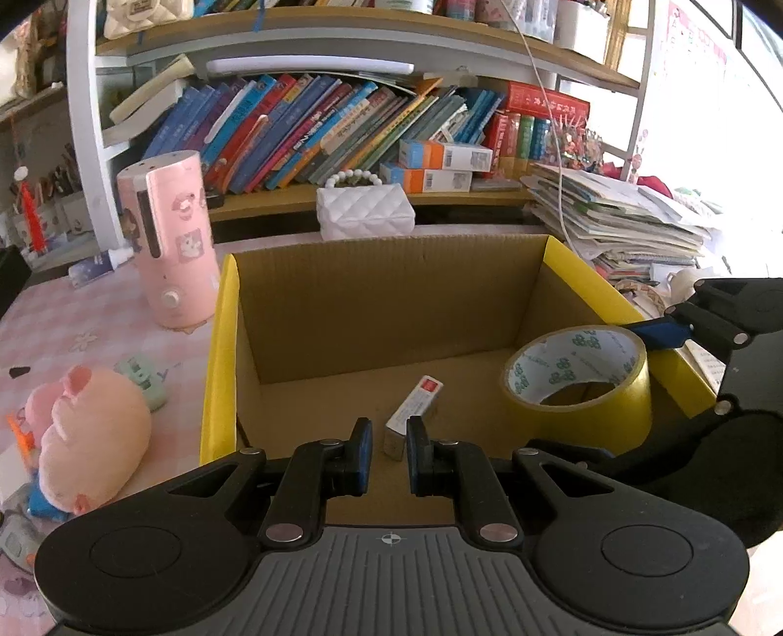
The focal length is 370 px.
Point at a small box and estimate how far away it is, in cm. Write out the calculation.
Position in the image: (420, 398)
Endpoints: (386, 454), (430, 376)
Size in pixels = sqrt((430 - 386)^2 + (454 - 376)^2) = 90 px
True size: about 6.2 cm
Distance from the camera = focal length * true size / size in pixels = 370 * 6.2 / 90 = 25.5 cm
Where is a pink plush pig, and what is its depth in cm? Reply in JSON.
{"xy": [96, 440], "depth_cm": 16.3}
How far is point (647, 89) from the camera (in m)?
0.45
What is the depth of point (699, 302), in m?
0.14
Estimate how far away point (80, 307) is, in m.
0.34
